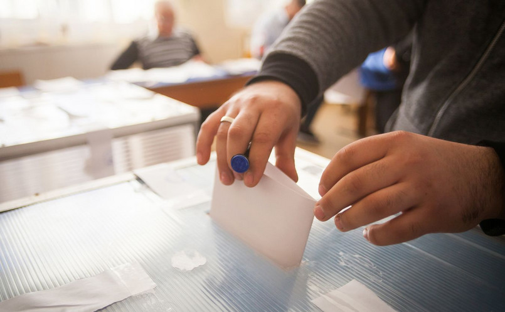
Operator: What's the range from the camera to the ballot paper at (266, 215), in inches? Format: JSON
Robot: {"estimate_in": 22.1}
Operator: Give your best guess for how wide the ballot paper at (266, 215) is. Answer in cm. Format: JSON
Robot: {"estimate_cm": 11.5}
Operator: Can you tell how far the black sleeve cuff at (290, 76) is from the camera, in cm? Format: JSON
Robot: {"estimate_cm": 63.0}
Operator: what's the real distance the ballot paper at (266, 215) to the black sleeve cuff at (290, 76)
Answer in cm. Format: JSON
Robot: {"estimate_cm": 17.7}
